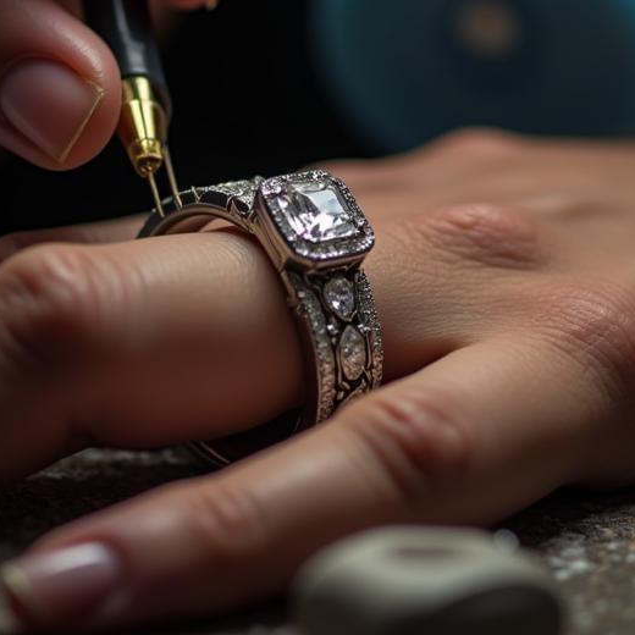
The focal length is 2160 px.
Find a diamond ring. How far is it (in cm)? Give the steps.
Position in the image: (308, 279)
Edges: (274, 178), (329, 415)
Size in the image = √((329 − 274)² + (415 − 178)²) = 243 px
Actual size ≈ 2.5 cm
Depth = focal length × actual size / size in the image = 2160 × 2.5 / 243 = 22.2 cm
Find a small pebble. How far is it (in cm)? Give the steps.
Position in the image: (429, 607)
Edges: (293, 600), (561, 614)
Size in the image = √((561 − 293)² + (614 − 600)²) = 268 px
Actual size ≈ 2.2 cm
Depth = focal length × actual size / size in the image = 2160 × 2.2 / 268 = 17.7 cm
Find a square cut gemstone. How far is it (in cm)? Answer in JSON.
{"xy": [313, 210], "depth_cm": 22.0}
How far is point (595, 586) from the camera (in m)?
0.20
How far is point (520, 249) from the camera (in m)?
0.25
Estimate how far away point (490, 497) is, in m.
0.21
